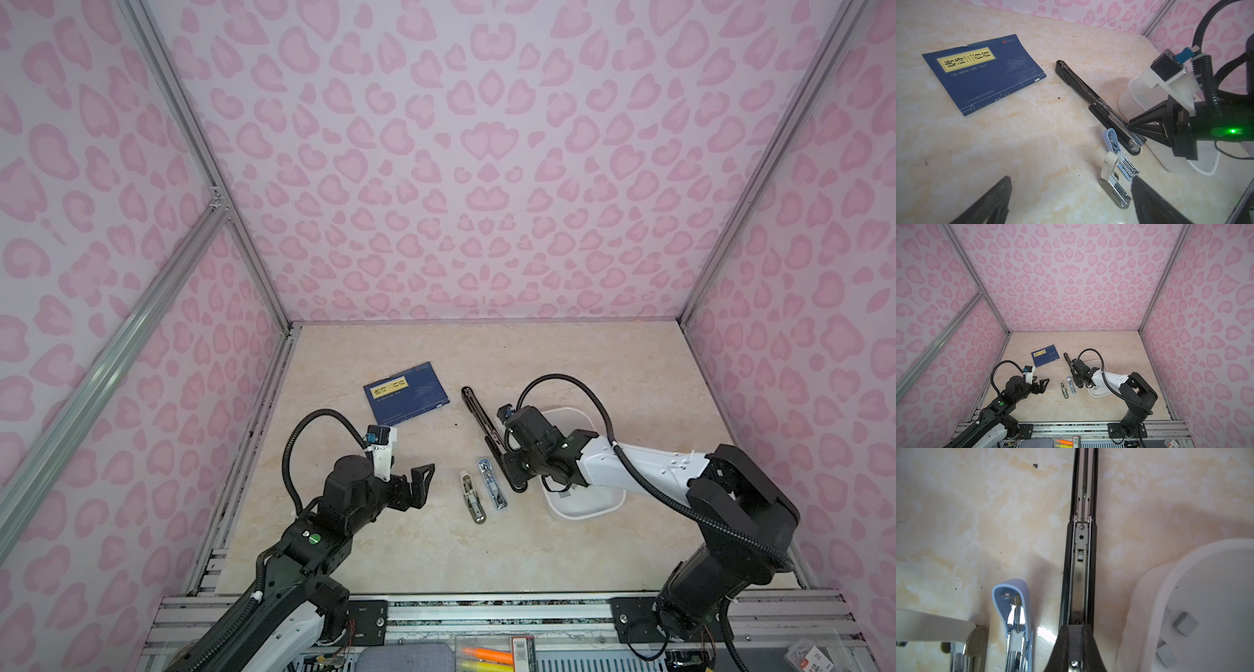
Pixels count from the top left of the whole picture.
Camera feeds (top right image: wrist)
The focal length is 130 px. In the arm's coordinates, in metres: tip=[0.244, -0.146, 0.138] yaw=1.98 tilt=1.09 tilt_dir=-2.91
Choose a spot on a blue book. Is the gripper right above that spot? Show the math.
Blue book: pixel (983, 74)
Where the gripper would land: (1042, 194)
Gap right in the image: about -0.144 m
Gap up in the image: about 0.191 m
Image right, in the arm's axes = (cos(yaw), sin(yaw)) = (cos(1.98), sin(1.98)) = (-0.398, 0.917)
Image up, in the arm's axes = (-sin(yaw), cos(yaw)) = (-0.917, -0.398)
Move = gap right * image right + gap up * image up = -0.144 * (-0.398, 0.917) + 0.191 * (-0.917, -0.398) = (-0.118, -0.208) m
New position = tip + move = (0.244, -0.146) + (-0.118, -0.208) = (0.126, -0.354) m
Length of the move = sqrt((-0.118)^2 + (-0.208)^2) = 0.239 m
Lined up (within 0.02 m)? 0.239 >= 0.02, so no
